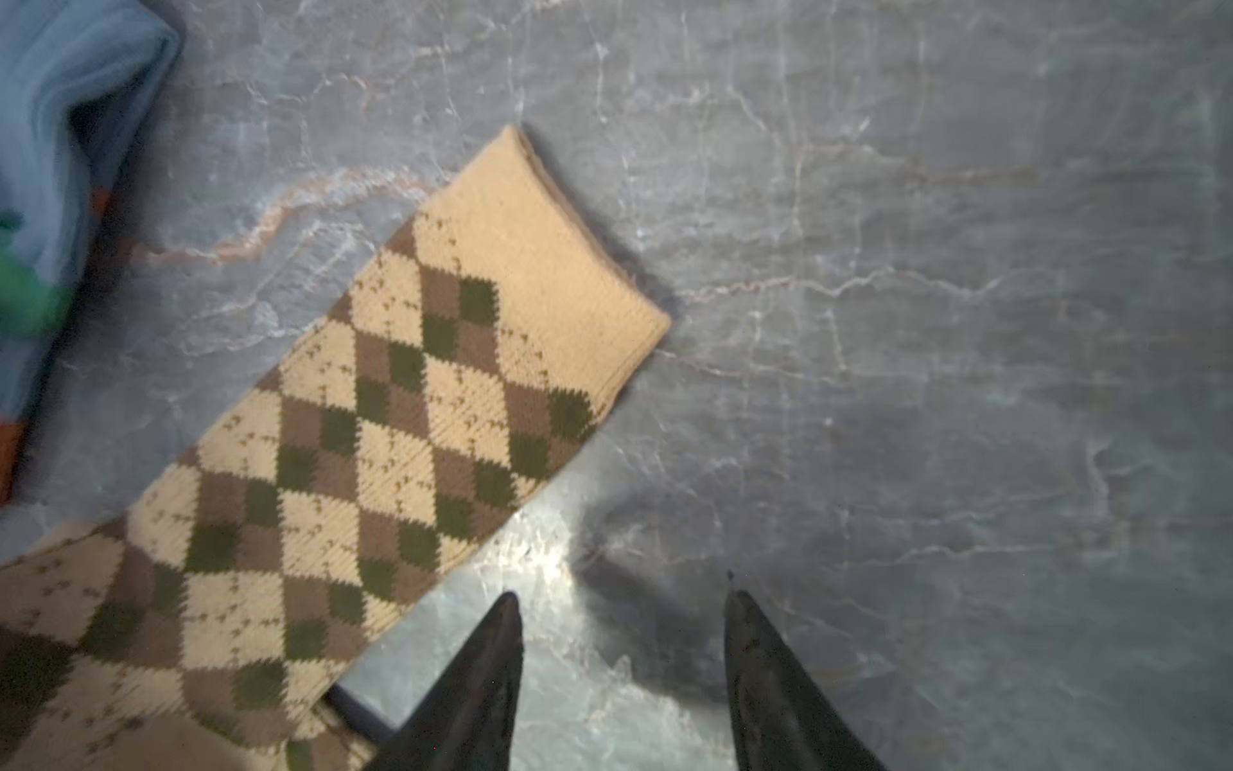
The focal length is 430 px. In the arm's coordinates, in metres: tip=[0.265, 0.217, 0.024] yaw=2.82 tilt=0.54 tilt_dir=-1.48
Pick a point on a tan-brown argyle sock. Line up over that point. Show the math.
Tan-brown argyle sock: at (186, 624)
Spot straight below the gripper: (634, 593)
Offset right in the image ~ -0.139 m
Offset up in the image ~ -0.021 m
Image right, in the arm's axes = (cos(yaw), sin(yaw)) = (cos(2.82), sin(2.82)) = (-0.949, 0.316)
Image up, in the arm's axes = (-sin(yaw), cos(yaw)) = (-0.316, -0.949)
Move = offset right * image right + offset up * image up = -0.139 * (-0.949, 0.316) + (-0.021) * (-0.316, -0.949) = (0.139, -0.024) m
New position = tip + move = (0.265, 0.217) + (0.139, -0.024) = (0.404, 0.193) m
Distance to move = sqrt(0.139**2 + (-0.024)**2) = 0.141 m
Lined up before moving (within 0.02 m)? 0.141 >= 0.02, so no
